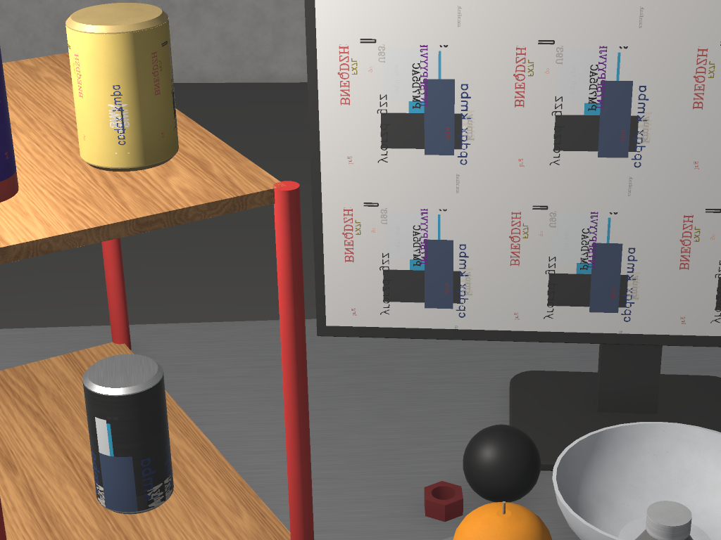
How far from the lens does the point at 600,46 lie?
116.2cm

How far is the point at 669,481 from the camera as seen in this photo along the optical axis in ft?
3.919

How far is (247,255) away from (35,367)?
180.9cm

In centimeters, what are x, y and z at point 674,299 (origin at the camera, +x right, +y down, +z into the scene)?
(28.0, 2.7, 125.2)

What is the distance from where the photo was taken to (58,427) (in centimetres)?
131.1

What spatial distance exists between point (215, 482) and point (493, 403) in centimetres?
29.4

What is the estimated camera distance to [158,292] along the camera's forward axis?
10.008 feet

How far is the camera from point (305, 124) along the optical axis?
159.50 inches

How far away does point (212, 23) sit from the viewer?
4359 millimetres

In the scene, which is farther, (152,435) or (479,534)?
(152,435)

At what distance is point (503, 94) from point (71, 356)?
54.2 cm

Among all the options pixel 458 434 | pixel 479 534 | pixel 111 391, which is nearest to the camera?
pixel 479 534

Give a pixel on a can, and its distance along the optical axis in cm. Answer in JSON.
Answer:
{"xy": [129, 433], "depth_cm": 114.3}

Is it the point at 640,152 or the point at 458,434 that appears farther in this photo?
the point at 458,434

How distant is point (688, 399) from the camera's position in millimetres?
1337

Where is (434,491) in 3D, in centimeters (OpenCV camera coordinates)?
(6.4, 18.9, 119.8)

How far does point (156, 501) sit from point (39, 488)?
0.374 feet

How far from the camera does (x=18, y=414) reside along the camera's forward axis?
52.51 inches
